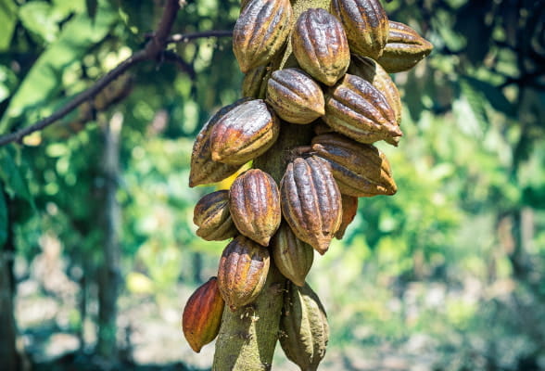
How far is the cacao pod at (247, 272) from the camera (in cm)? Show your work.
Endpoints: (239, 235), (239, 308)
Physical size: about 11.8 cm
Apparent size = 308 - 235 = 73 px
Focal length: about 1390 px
Distance = focal length * physical size / apparent size = 1390 * 11.8 / 73 = 224.7 cm
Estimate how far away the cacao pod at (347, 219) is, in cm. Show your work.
Endpoints: (349, 195), (341, 239)
Physical size: about 7.5 cm
Apparent size = sqrt((349 - 341)^2 + (239 - 195)^2) = 45 px
Distance = focal length * physical size / apparent size = 1390 * 7.5 / 45 = 231.7 cm
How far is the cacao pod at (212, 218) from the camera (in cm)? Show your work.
Endpoints: (208, 193), (219, 241)
Physical size: about 8.2 cm
Apparent size = sqrt((219 - 208)^2 + (241 - 193)^2) = 49 px
Distance = focal length * physical size / apparent size = 1390 * 8.2 / 49 = 232.6 cm
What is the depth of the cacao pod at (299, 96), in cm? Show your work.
Endpoints: (265, 96), (324, 96)
Physical size: about 9.6 cm
Apparent size = 324 - 265 = 59 px
Distance = focal length * physical size / apparent size = 1390 * 9.6 / 59 = 226.2 cm
